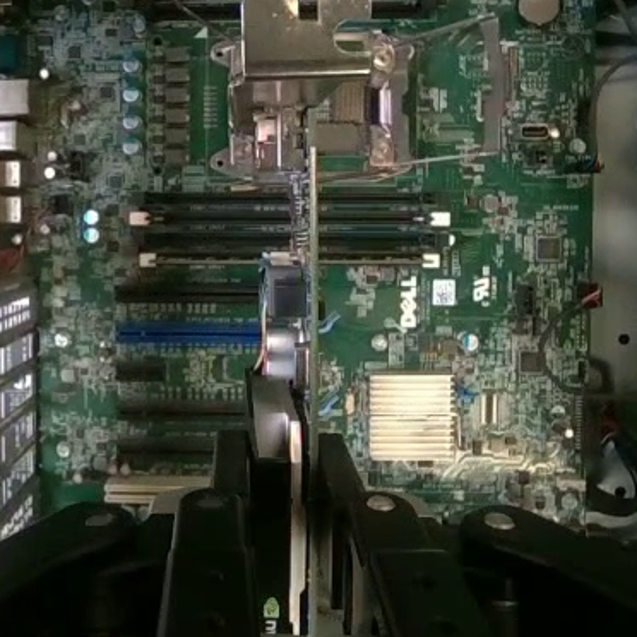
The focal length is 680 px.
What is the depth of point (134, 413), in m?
0.35
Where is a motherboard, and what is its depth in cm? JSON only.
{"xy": [454, 230], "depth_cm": 34.0}
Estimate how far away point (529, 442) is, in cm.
34.1
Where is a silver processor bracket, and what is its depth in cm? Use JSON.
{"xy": [290, 62], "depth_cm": 13.1}
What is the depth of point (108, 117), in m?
0.35
